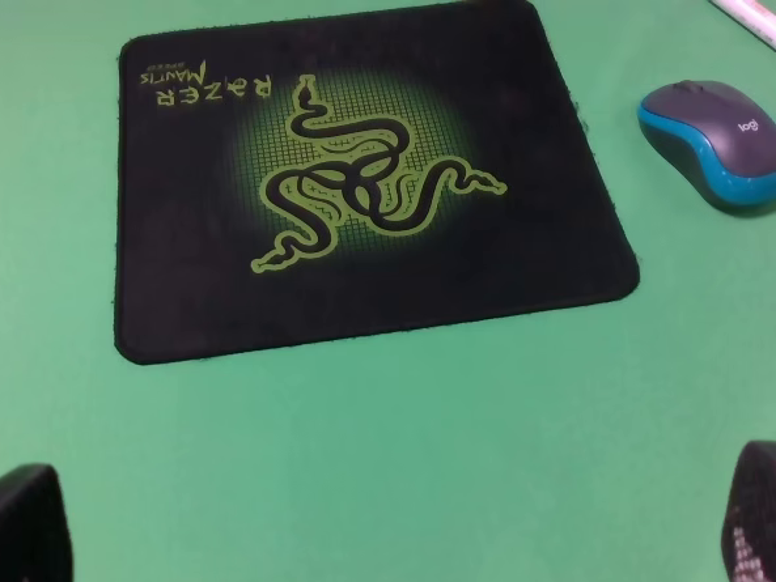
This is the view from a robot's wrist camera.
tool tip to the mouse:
0.383 m
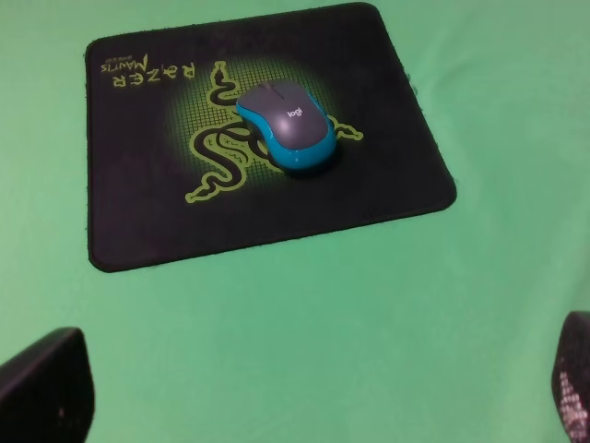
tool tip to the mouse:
0.309 m
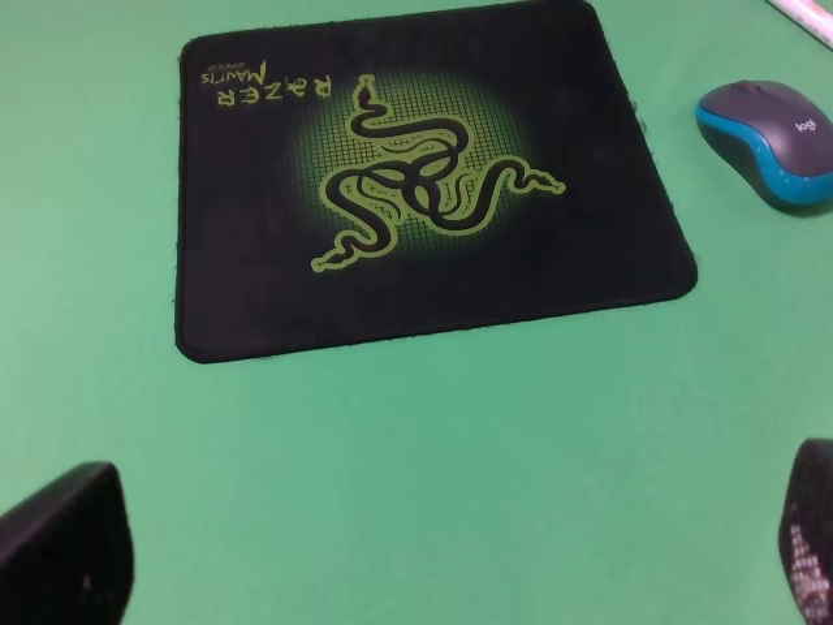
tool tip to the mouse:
0.383 m
